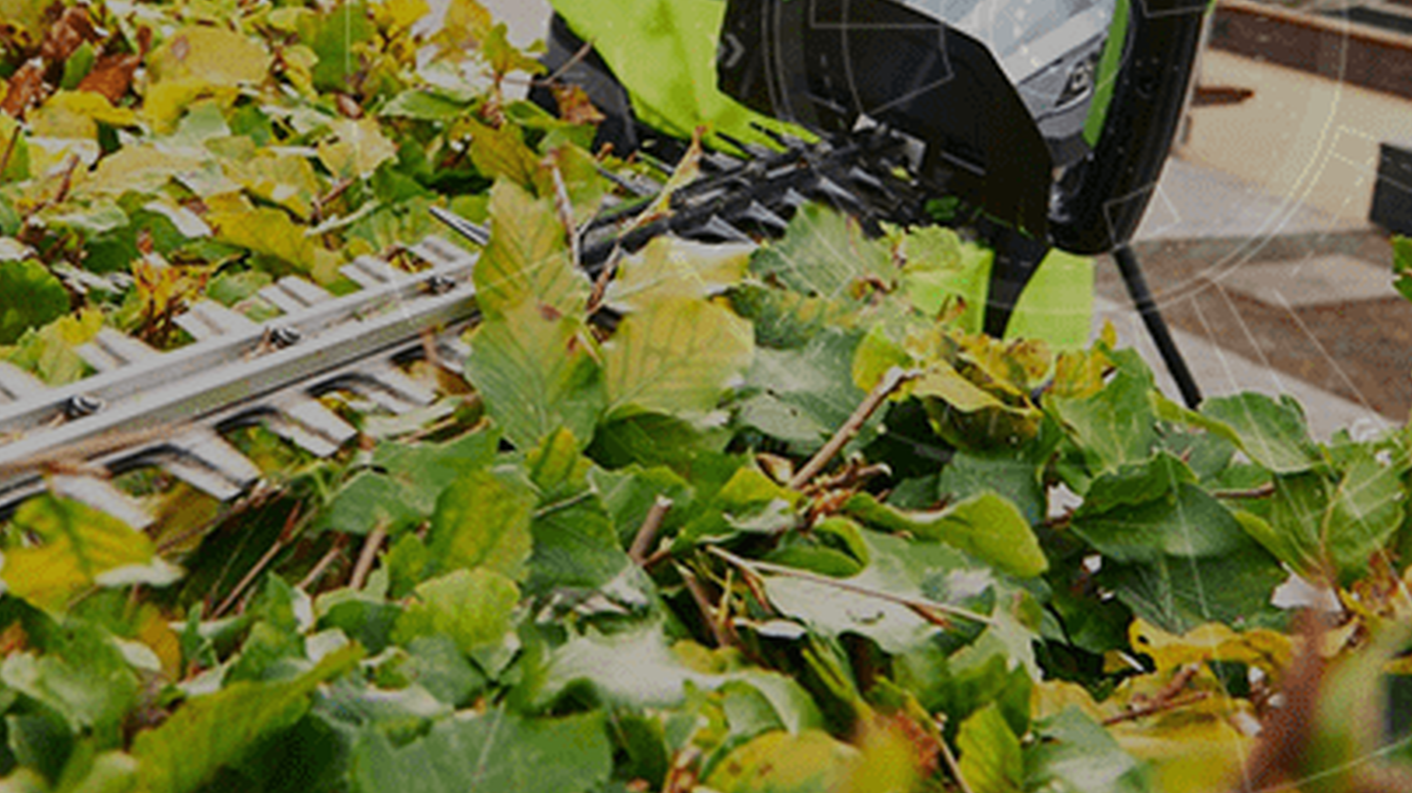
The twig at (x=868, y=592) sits 29.2 inches from the camera.
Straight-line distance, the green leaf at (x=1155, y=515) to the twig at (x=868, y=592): 5.7 inches.
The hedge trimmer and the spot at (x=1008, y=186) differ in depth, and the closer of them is the hedge trimmer.
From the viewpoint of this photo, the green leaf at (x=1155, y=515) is 31.9 inches away.
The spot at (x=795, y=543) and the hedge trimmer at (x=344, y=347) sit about 8.0 inches from each other.
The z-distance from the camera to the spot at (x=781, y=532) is 30.6 inches.
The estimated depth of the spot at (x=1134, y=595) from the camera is 31.6 inches.
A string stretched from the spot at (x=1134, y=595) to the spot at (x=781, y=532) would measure 5.7 inches.
